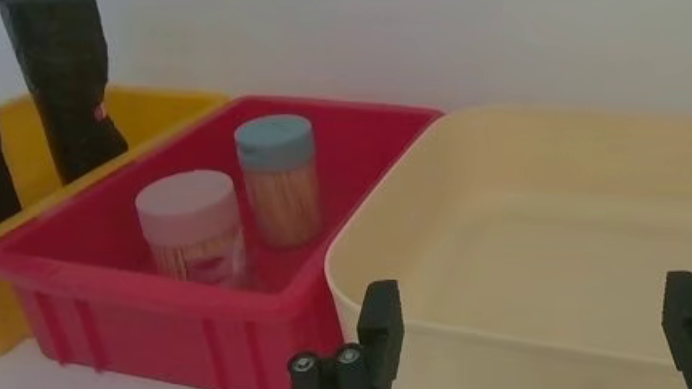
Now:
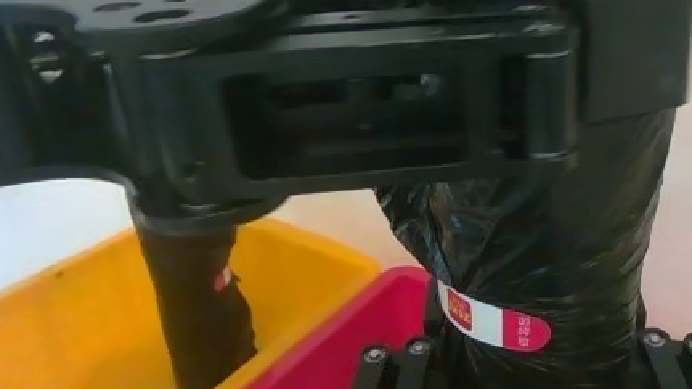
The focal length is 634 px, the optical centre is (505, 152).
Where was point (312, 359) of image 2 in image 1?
[188, 142]
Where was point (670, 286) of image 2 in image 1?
[448, 75]
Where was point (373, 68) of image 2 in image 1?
moved
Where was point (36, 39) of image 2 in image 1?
out of view
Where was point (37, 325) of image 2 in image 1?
out of view
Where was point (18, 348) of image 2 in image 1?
out of view
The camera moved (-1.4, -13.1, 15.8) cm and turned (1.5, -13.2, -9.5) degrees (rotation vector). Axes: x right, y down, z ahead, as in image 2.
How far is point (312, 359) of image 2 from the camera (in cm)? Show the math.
Same point in image 1: (188, 142)
Lens distortion: small
Corrected for the turn = (188, 142) rotated by (-1.5, 13.2, 9.5) degrees = (358, 122)
Parallax in y = 122 − 359 = -237 px
Pixels from centre = 122 − 152 = -30 px
Depth = (focal length × move down − pixels from centre × move ahead) ÷ parallax = (634 × (-13.1) − (-30) × 15.8) ÷ (-237) = (-8305.4 − (-474)) ÷ (-237) = -7831.4 ÷ (-237) = 33.0 cm
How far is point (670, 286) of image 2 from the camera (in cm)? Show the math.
Same point in image 1: (448, 75)
Lens distortion: small
Corrected for the turn = (448, 75) rotated by (-1.5, 13.2, 9.5) degrees = (606, 95)
Parallax in y = 95 − 286 = -191 px
Pixels from centre = 95 − 152 = -57 px
Depth = (focal length × move down − pixels from centre × move ahead) ÷ parallax = (634 × (-13.1) − (-57) × 15.8) ÷ (-191) = (-8305.4 − (-900.6)) ÷ (-191) = -7404.8 ÷ (-191) = 38.8 cm
